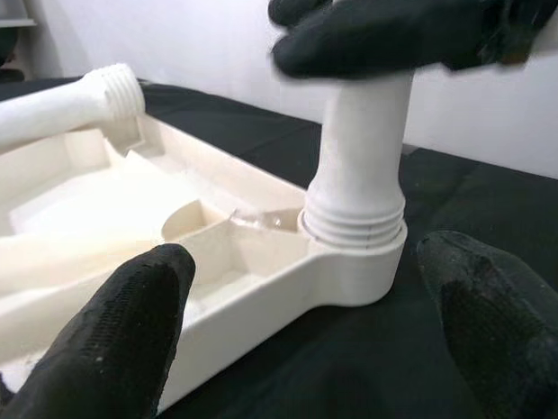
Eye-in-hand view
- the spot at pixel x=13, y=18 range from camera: 97.2 centimetres
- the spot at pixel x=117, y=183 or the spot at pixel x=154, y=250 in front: The spot at pixel x=154, y=250
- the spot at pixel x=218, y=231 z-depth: 20.4 centimetres
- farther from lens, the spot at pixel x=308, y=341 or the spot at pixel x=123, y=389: The spot at pixel x=308, y=341
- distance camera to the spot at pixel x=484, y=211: 30.0 centimetres
